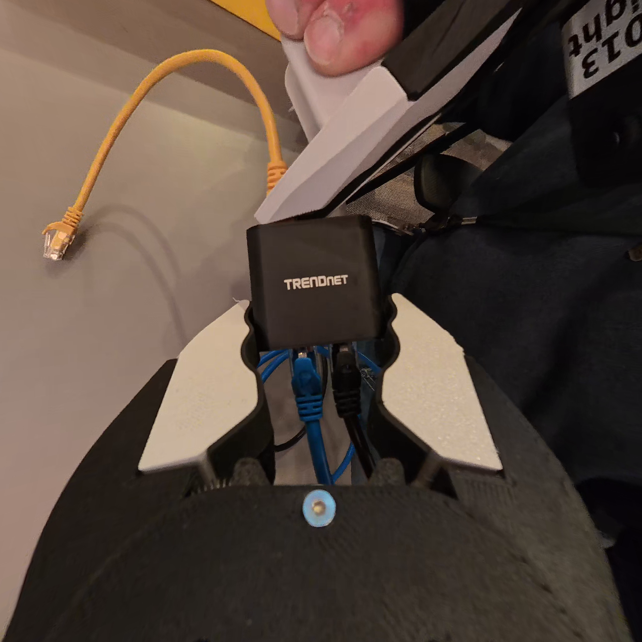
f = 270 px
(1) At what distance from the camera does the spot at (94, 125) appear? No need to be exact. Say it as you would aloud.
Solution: Nine inches
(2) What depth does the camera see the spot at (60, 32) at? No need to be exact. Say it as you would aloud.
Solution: Eight inches
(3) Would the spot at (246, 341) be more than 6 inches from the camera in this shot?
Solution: No
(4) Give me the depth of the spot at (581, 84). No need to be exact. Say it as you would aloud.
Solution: Five inches
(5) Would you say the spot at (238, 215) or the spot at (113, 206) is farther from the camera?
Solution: The spot at (238, 215)
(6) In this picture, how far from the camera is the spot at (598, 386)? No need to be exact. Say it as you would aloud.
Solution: Eight inches
